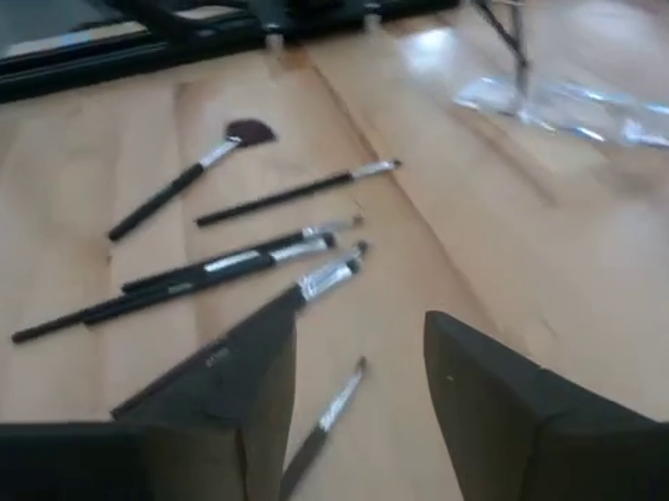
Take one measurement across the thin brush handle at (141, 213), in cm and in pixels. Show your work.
True span ≈ 8.1 cm
Endpoints: (109, 239), (202, 166)
Apparent span = sqrt((202 - 109)^2 + (239 - 166)^2) = 118 px
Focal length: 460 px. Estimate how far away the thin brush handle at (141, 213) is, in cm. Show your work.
Depth = focal length * true span / apparent span = 460 * 8.1 / 118 = 31.6 cm
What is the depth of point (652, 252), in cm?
23.1
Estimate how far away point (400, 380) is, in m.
0.20
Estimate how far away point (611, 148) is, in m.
0.30
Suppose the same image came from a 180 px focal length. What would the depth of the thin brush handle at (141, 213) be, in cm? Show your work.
Depth = focal length * true span / apparent span = 180 * 8.1 / 118 = 12.4 cm
